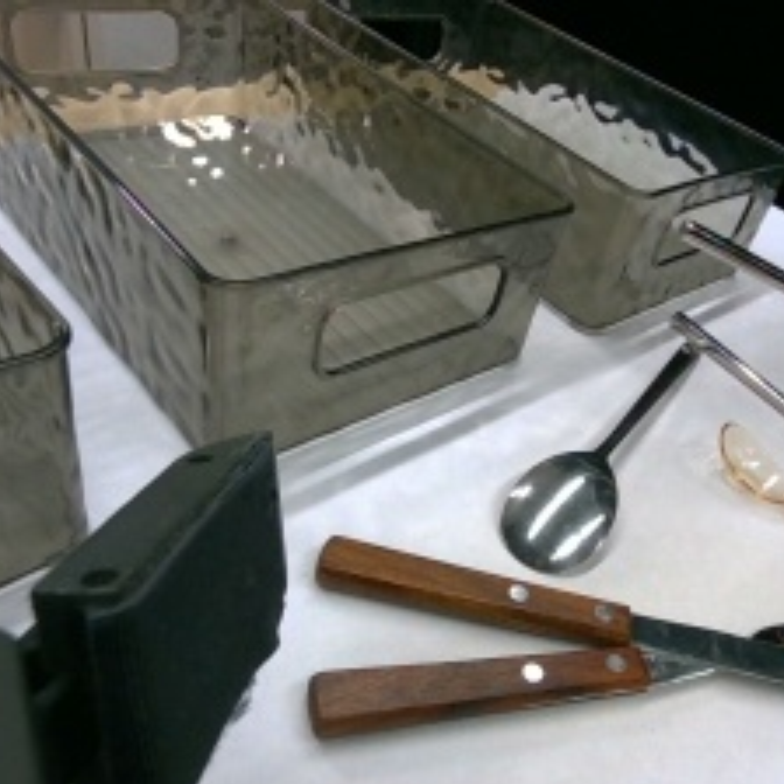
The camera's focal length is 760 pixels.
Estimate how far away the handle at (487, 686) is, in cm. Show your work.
Real span: about 9.7 cm
Endpoints: (308, 707), (646, 669)
Span in pixels = sqrt((646 - 308)^2 + (707 - 669)^2) = 340 px
Distance = focal length * real span / span in pixels = 760 * 9.7 / 340 = 21.7 cm
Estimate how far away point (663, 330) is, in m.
0.395
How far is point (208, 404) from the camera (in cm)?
23.6
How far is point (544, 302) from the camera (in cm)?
38.8
